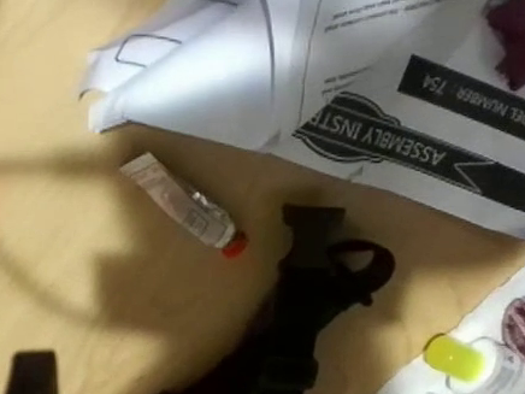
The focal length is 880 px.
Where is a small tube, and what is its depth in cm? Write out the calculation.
Pixel: (187, 206)
Opposite edges: (127, 161), (244, 249)
Size in pixels = √((244 − 127)² + (249 − 161)²) = 146 px
Actual size ≈ 8.4 cm
Distance from the camera = focal length × actual size / size in pixels = 880 × 8.4 / 146 = 50.6 cm
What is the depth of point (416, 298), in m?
0.535
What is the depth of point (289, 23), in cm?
38.8
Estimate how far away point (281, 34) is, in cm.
39.1
